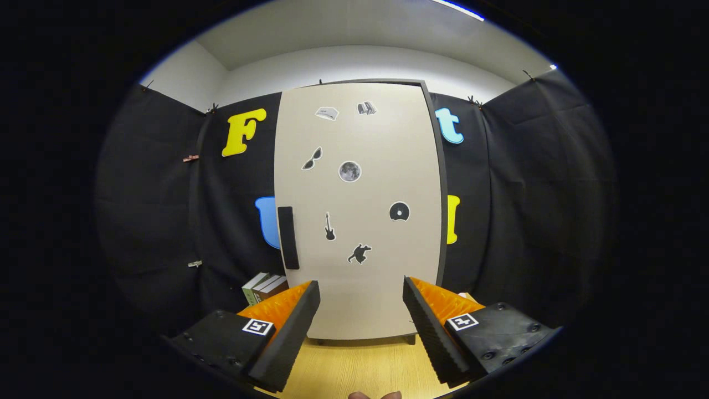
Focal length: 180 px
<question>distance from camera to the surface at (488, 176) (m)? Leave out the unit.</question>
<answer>0.865</answer>
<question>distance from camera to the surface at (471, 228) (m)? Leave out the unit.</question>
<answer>0.904</answer>
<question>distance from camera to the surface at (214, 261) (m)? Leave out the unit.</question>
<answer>0.721</answer>
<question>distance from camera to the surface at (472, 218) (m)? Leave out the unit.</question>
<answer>0.900</answer>
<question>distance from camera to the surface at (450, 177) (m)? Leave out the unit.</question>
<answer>0.900</answer>
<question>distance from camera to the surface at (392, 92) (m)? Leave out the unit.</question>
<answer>0.321</answer>
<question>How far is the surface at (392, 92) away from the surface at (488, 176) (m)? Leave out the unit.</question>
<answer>0.890</answer>
